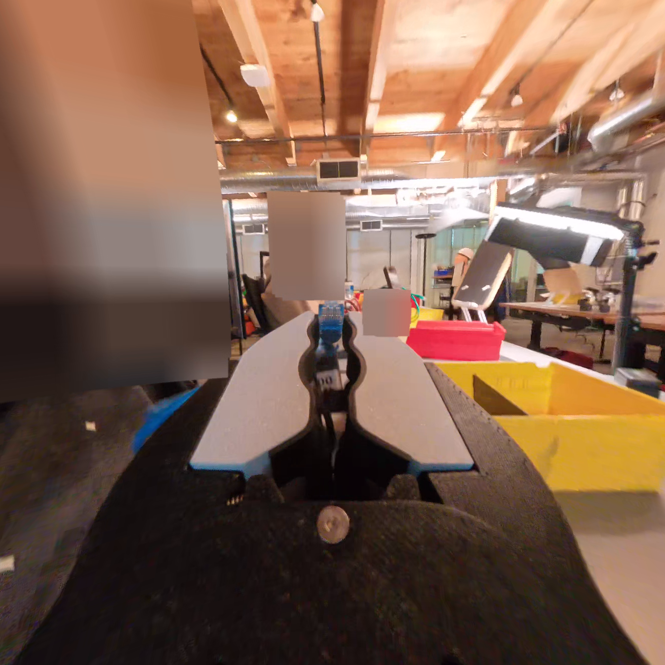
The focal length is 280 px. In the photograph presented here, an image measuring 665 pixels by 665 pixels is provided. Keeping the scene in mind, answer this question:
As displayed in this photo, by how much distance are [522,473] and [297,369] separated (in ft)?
0.210

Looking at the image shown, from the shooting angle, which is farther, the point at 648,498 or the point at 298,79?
the point at 298,79

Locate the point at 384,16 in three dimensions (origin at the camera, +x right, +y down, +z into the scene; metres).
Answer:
(0.414, -2.531, 2.231)

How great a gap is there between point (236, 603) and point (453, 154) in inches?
234.51

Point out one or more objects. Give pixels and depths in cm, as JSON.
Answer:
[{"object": "blue ethernet plug", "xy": [329, 321], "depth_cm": 12.6}]

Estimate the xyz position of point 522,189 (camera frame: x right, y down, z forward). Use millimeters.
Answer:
(3203, -2409, 4704)

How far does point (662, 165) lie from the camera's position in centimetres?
409.5

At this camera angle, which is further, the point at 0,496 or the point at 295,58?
the point at 295,58

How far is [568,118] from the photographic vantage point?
4121 millimetres

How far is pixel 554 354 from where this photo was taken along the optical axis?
8.980ft

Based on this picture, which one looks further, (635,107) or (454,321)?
(635,107)

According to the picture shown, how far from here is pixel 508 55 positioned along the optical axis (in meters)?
2.655

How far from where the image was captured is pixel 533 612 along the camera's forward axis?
0.133 feet

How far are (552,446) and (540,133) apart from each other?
5694mm

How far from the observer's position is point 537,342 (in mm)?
3003

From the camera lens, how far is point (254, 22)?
254.9cm

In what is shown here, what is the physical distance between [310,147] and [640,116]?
4208 mm

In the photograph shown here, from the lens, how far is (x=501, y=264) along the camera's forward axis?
106.7 cm
